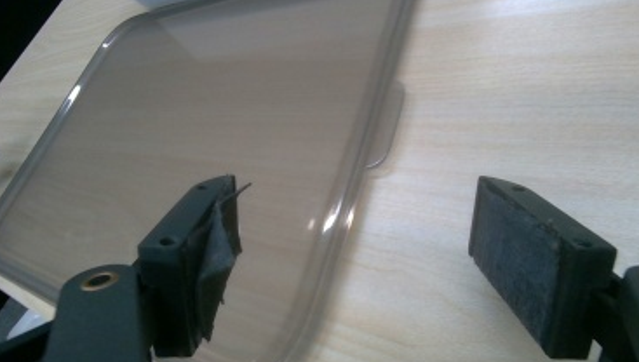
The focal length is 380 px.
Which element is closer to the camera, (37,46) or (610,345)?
(610,345)

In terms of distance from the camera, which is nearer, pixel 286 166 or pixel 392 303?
pixel 392 303

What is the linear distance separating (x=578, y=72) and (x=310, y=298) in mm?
133

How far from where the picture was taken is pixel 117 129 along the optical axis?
0.28 metres

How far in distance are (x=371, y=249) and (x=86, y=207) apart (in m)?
0.20

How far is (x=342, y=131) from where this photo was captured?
17.9 centimetres

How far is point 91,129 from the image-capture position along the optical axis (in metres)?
0.30

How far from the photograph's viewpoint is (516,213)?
7.7 cm

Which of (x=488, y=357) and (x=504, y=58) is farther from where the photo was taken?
(x=504, y=58)

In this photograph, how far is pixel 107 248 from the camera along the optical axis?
0.727ft

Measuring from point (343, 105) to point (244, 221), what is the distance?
74 mm

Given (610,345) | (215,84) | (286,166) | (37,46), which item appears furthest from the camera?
(37,46)

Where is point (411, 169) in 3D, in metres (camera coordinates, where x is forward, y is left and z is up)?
(0.154, -0.037, 0.005)

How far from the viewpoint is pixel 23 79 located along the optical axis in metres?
0.44

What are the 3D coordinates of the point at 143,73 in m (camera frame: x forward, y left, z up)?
(0.300, 0.140, 0.086)

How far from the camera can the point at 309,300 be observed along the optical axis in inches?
5.87

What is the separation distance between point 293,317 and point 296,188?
5.7 centimetres

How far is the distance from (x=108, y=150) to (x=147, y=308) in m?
0.24

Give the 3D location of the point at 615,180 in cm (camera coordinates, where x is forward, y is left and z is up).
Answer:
(11.9, -9.4, 0.0)

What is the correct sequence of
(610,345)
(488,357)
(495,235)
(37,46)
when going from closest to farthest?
(610,345) → (495,235) → (488,357) → (37,46)

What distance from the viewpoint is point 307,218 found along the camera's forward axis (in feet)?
0.55

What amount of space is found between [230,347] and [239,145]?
103mm

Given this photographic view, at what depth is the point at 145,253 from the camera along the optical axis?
2.61 inches
